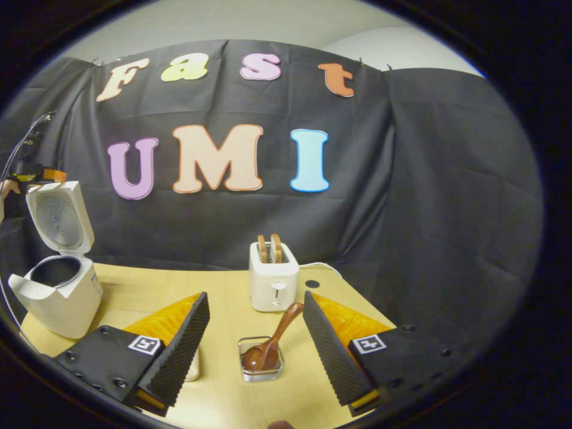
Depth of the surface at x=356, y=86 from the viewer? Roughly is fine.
about 79 cm
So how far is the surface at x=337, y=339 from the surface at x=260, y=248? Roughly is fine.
about 48 cm
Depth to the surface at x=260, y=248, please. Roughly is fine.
about 54 cm
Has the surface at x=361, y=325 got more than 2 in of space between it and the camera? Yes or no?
yes
